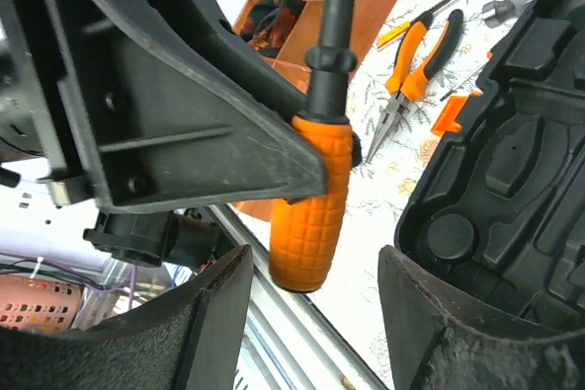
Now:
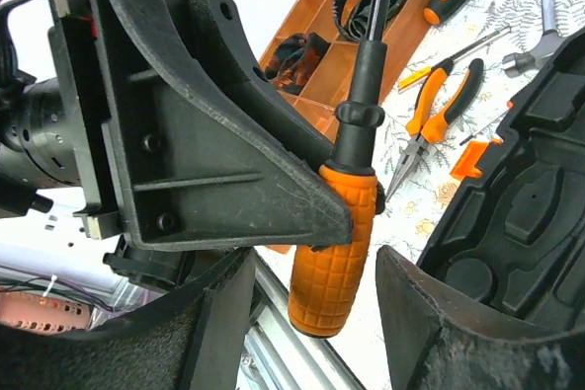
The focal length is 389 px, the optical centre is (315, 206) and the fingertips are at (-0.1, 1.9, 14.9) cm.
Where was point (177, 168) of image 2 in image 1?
[144, 127]
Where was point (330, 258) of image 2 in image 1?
[307, 211]
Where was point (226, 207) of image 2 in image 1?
[198, 165]
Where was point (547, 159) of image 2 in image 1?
[527, 109]
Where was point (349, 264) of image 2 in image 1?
[327, 216]
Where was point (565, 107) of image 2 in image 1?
[545, 54]
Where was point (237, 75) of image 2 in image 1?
[202, 27]
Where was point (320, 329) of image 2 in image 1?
[301, 283]
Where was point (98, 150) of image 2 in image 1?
[57, 111]
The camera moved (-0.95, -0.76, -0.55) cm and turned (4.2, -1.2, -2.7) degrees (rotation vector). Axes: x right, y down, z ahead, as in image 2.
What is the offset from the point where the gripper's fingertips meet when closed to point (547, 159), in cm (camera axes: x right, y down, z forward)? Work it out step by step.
In image 1: (527, 109)
Lens distortion: small, but the point shifts too little to triangulate reliably
Depth ≈ 29.1 cm
Right of the camera ≈ 17.6 cm
Down from the camera ≈ -3.6 cm
Offset = (right, down, depth) − fingertips = (17.6, -3.6, 29.1) − (-0.1, 1.9, 14.9) = (17.7, -5.5, 14.2) cm
Between the fingers? no
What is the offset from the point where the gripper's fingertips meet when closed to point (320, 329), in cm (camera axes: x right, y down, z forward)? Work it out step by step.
In image 1: (301, 283)
Lens distortion: small
Without the rotation = (301, 283) rotated by (-4.2, 1.2, 2.7) degrees = (305, 312)
Shift in y = 312 − 329 = -17 px
Pixels from centre = 312 − 206 = 106 px
Depth = (focal length × move down − pixels from centre × move ahead) ÷ shift = (389 × (-0.76) − 106 × (-0.55)) ÷ (-17) = (-295.64 − (-58.3)) ÷ (-17) = -237.34 ÷ (-17) = 14.0 cm
Right of the camera = (x − centre x) × depth ÷ focal length = (320 − 315) × 14.0 ÷ 389 = 0.2 cm
Down from the camera = (y − centre y) × depth ÷ focal length = (329 − 206) × 14.0 ÷ 389 = 4.4 cm
Offset = (right, down, depth) − fingertips = (0.2, 4.4, 14.0) − (-0.1, 1.9, 14.9) = (0.3, 2.5, -0.9) cm
Between the fingers? maybe
